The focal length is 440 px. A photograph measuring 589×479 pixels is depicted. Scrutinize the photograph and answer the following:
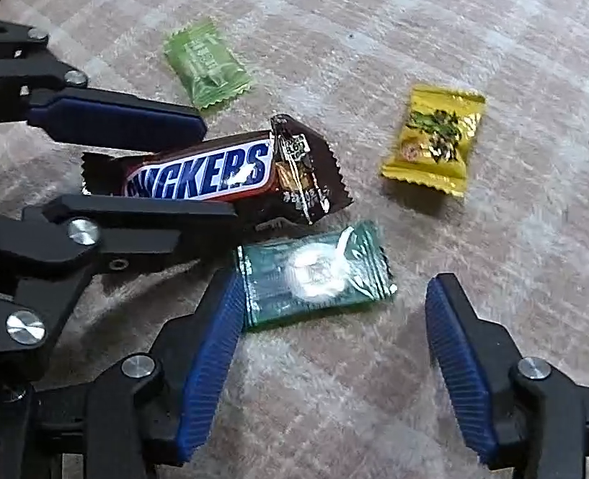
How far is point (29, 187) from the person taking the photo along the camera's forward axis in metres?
0.154

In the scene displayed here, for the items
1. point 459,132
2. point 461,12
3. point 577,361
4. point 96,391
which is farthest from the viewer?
point 461,12

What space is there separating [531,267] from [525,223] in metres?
0.016

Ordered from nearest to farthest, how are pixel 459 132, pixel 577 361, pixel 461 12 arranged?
1. pixel 577 361
2. pixel 459 132
3. pixel 461 12

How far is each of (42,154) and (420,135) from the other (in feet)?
0.487

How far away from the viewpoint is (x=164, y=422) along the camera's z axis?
0.070 m

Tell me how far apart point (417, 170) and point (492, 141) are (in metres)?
0.035

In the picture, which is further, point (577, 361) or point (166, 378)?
point (577, 361)

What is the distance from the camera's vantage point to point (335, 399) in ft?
0.380

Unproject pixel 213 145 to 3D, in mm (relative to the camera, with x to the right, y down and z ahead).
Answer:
(-25, -28, 132)

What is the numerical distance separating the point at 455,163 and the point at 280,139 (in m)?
0.055

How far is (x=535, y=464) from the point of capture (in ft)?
0.187

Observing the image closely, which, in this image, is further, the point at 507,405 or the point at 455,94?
the point at 455,94

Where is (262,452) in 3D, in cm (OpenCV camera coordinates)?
(-0.9, 5.8, 11.1)

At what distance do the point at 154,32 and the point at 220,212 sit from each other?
11.8 centimetres

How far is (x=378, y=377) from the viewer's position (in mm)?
117

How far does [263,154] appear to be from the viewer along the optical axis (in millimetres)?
129

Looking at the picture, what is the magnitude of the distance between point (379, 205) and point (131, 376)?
0.092 metres

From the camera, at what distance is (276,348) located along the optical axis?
12.3cm

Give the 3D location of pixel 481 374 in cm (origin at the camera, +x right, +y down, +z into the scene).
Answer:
(3.6, 2.8, 7.9)

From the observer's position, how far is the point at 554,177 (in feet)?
0.439

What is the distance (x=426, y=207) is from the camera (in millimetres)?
136
